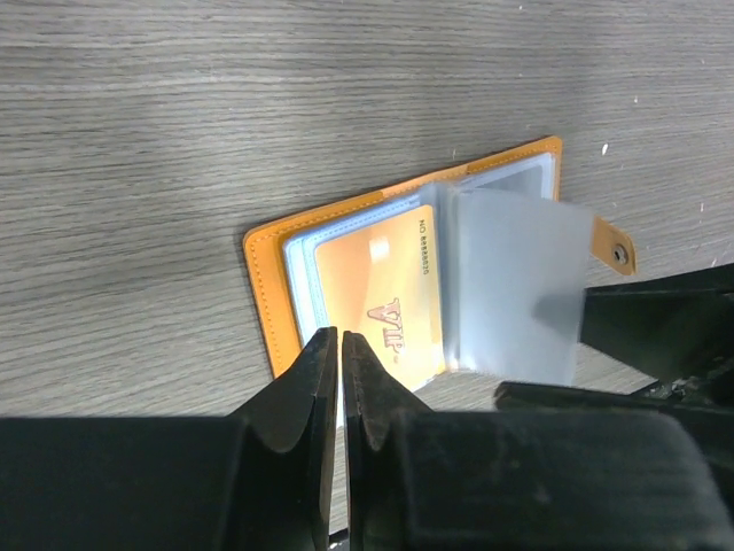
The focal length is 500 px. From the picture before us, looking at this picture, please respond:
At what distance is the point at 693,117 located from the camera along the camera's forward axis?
29.6 cm

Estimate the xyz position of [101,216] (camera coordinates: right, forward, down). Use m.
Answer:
(-0.081, 0.148, -0.018)

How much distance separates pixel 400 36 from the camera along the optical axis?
0.18 m

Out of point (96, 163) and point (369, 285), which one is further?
point (369, 285)

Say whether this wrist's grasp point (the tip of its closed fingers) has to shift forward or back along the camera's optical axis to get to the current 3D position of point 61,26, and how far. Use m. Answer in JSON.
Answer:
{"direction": "back", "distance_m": 0.023}

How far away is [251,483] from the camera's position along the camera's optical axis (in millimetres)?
36

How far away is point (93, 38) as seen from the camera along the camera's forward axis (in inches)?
5.16

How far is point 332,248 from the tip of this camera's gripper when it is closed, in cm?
4.6

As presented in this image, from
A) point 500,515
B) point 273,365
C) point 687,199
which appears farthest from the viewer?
point 687,199

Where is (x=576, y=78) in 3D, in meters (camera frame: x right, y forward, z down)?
(0.097, 0.234, -0.092)

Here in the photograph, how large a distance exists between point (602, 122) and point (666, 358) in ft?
0.41

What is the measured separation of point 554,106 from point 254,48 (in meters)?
0.14

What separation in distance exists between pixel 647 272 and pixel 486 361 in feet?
0.56

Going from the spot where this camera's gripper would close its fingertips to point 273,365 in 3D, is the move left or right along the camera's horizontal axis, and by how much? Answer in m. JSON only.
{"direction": "left", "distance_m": 0.028}

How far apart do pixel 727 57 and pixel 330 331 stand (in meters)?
0.30

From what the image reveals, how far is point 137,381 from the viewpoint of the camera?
0.566 feet

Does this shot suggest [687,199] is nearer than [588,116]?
No

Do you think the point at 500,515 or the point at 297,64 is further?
the point at 297,64

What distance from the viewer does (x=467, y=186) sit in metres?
0.21

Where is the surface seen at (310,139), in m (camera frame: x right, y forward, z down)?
(-0.020, 0.175, -0.048)

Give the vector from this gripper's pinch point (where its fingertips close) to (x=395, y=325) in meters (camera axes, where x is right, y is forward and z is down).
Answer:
(0.021, 0.066, 0.003)

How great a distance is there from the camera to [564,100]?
0.768 feet

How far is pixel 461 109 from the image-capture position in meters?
0.20

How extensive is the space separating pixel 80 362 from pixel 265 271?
0.07 metres

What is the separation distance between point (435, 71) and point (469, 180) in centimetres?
4.6

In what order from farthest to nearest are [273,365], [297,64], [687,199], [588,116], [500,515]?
[687,199], [588,116], [273,365], [297,64], [500,515]

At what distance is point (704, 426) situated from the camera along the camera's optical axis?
5.16 inches
